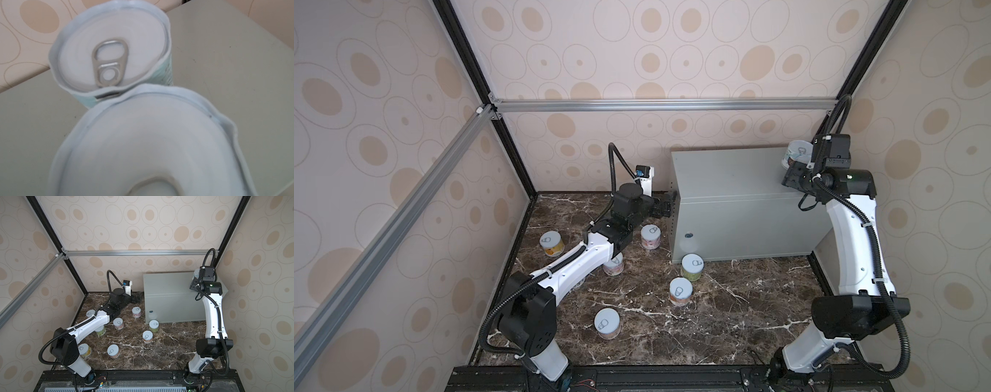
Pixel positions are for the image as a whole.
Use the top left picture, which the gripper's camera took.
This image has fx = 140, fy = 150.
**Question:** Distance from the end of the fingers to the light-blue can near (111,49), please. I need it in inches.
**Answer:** roughly 3.5 inches

